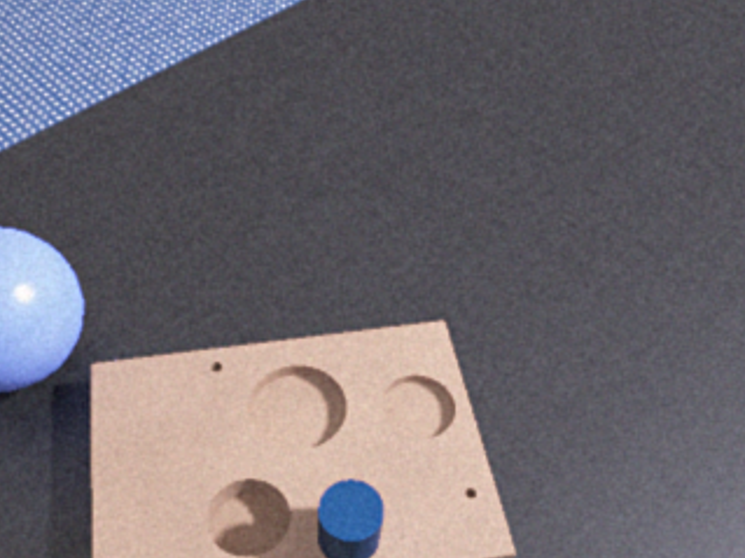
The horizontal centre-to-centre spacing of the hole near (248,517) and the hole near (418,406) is 3.2 inches.
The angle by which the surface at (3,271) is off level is 23°.
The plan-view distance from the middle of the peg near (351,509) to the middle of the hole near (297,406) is 2.3 inches.
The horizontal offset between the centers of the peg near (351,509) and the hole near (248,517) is 1.5 inches.
